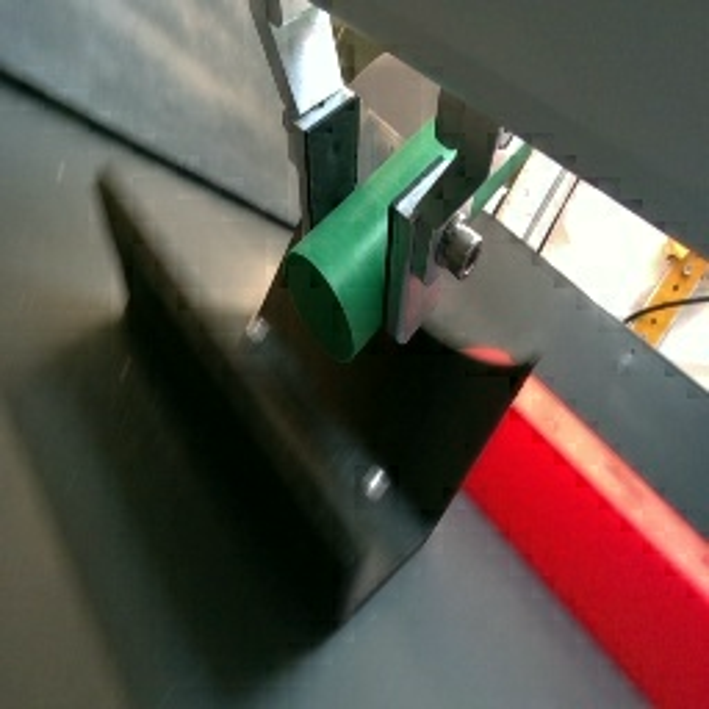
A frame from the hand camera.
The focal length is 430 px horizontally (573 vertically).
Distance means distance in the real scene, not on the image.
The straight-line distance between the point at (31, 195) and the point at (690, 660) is 13.3 in.
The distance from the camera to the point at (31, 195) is 7.1 in.
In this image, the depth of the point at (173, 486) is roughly 4.7 in.
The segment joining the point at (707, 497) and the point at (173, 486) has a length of 22.3 in.
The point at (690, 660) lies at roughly 8.0 in from the camera.
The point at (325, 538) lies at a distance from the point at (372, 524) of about 2.4 in.
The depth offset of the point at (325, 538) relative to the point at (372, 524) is -2.2 in.
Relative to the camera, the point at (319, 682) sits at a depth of 4.2 in.
